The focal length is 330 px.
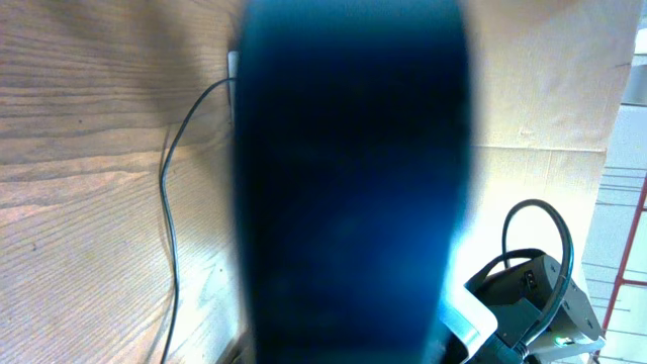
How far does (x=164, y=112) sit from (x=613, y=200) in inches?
126.43

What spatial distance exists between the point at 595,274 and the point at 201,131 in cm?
338.4

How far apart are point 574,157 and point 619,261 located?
8.477ft

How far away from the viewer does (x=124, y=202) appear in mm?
323

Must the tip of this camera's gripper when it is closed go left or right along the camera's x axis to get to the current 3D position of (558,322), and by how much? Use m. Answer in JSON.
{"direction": "right", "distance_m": 0.144}

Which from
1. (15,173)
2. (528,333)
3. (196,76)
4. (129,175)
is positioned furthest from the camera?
(196,76)

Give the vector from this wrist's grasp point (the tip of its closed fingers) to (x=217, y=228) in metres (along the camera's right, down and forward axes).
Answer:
(-0.165, 0.036, 0.407)

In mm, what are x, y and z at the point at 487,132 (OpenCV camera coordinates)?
(414, -127, 836)

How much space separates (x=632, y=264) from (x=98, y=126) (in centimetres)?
351.8

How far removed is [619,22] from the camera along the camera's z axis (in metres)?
0.716

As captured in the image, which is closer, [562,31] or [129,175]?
[129,175]

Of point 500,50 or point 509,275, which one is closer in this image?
point 509,275

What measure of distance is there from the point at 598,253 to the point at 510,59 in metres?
2.710

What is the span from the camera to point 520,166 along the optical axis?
84.5 centimetres

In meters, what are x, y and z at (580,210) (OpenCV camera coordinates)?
(0.658, 0.073, 0.839)

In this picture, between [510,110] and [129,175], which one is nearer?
[129,175]

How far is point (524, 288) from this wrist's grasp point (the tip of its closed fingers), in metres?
0.188

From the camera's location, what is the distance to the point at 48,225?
0.823 feet

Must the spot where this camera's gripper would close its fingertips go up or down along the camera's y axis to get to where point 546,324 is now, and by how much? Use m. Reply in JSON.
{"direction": "down", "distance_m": 0.053}

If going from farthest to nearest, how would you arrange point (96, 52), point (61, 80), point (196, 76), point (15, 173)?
1. point (196, 76)
2. point (96, 52)
3. point (61, 80)
4. point (15, 173)

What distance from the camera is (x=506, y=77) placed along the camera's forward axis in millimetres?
791

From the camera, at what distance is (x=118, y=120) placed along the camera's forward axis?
0.309 metres

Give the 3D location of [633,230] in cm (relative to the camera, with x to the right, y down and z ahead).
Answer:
(236.5, 36.5, 250.2)

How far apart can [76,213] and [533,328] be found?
0.351 metres

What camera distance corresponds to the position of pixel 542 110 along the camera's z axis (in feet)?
2.610

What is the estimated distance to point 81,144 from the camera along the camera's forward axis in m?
0.274

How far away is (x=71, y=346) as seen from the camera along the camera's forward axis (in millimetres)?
276
